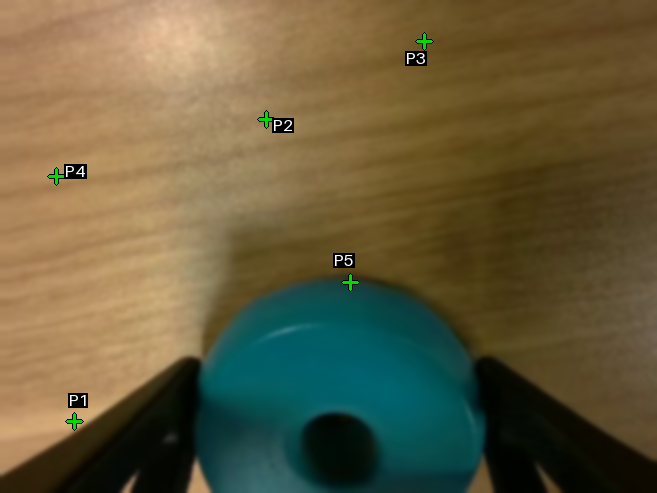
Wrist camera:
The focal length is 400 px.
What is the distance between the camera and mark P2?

3.2 inches

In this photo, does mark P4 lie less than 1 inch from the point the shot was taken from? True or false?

false

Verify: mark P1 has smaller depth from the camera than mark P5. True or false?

false

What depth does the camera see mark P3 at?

3.0 inches

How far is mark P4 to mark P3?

3.3 inches

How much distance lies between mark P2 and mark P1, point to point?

3.7 inches

